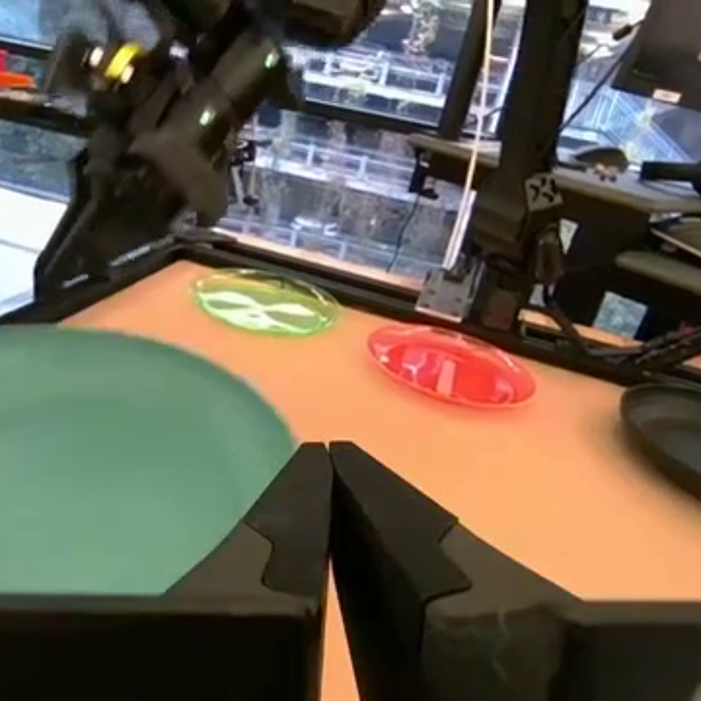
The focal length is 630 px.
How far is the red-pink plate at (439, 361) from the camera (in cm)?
55.1
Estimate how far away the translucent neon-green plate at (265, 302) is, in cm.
63.9
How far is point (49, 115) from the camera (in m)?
2.026
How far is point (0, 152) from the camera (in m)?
3.524
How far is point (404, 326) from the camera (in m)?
0.630
